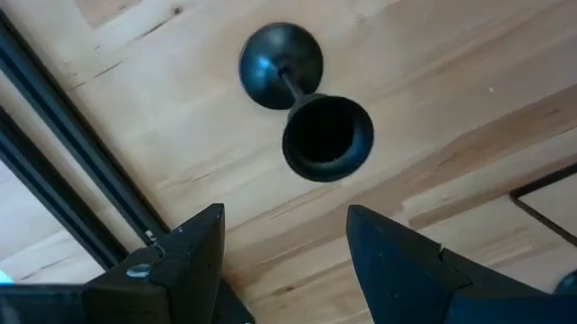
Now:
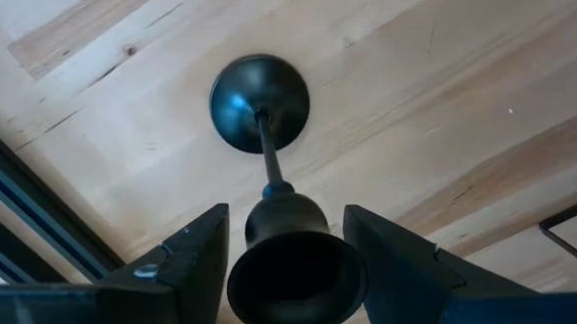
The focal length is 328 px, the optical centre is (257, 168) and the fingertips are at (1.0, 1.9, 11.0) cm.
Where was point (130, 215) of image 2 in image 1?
[159, 158]
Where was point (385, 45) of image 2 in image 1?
[392, 23]
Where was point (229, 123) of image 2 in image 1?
[255, 81]
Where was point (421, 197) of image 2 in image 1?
[415, 158]
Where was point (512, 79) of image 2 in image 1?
[494, 61]
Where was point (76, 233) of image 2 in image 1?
[112, 170]
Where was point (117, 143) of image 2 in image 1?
[155, 91]
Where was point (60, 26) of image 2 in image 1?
out of view
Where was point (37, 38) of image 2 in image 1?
out of view
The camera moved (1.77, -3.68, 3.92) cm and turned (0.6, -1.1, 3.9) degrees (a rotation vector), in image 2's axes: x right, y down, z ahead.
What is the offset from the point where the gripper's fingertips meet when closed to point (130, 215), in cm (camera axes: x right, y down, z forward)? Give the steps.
In image 1: (159, 158)
Lens distortion: small
Without the rotation = (159, 158) rotated by (-0.6, 1.1, -3.9) degrees = (165, 168)
Disparity in y = 168 − 215 = -47 px
Pixels from centre = 168 − 168 = 0 px
Depth = (focal length × move down − pixels from centre × move ahead) ÷ disparity = (328 × (-3.68) − 0 × 3.92) ÷ (-47) = (-1207.04 − 0) ÷ (-47) = -1207.04 ÷ (-47) = 25.7 cm
Right of the camera = (x − centre x) × depth ÷ focal length = (130 − 257) × 25.7 ÷ 328 = -10.0 cm
Down from the camera = (y − centre y) × depth ÷ focal length = (215 − 168) × 25.7 ÷ 328 = 3.7 cm
Offset = (right, down, depth) − fingertips = (-10.0, 3.7, 25.7) − (1.0, 1.9, 11.0) = (-11.0, 1.8, 14.7) cm
Between the fingers? no
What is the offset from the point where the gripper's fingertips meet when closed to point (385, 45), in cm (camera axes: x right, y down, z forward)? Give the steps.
In image 1: (392, 23)
Lens distortion: small
Without the rotation = (392, 23) rotated by (-0.6, 1.1, -3.9) degrees = (389, 17)
Disparity in y = 17 − 45 = -28 px
Pixels from centre = 17 − 168 = -151 px
Depth = (focal length × move down − pixels from centre × move ahead) ÷ disparity = (328 × (-3.68) − (-151) × 3.92) ÷ (-28) = (-1207.04 − (-591.92)) ÷ (-28) = -615.12 ÷ (-28) = 22.0 cm
Right of the camera ≈ 8.8 cm
Down from the camera ≈ -8.3 cm
Offset = (right, down, depth) − fingertips = (8.8, -8.3, 22.0) − (1.0, 1.9, 11.0) = (7.8, -10.2, 11.0) cm
Between the fingers? no
